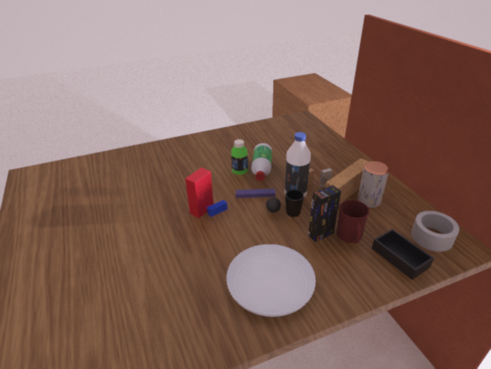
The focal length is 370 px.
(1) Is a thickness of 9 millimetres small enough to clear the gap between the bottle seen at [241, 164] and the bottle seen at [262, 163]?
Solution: yep
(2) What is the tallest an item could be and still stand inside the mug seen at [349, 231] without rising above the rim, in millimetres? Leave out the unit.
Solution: 81
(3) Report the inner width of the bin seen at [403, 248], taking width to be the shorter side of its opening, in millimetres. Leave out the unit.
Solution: 59
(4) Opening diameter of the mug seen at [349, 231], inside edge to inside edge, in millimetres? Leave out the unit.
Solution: 68
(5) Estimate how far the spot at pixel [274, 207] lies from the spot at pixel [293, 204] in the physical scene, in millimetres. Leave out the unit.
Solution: 56
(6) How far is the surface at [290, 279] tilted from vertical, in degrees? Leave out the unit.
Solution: 90
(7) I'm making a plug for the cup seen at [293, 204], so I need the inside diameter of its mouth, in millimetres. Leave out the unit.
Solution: 45
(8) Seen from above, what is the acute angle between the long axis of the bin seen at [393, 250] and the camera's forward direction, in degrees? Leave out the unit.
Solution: 32
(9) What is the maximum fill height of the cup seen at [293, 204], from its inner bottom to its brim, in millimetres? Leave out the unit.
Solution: 59
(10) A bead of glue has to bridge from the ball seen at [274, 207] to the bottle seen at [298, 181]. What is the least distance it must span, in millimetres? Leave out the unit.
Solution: 59
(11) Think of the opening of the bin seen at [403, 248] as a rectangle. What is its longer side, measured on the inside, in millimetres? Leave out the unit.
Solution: 111
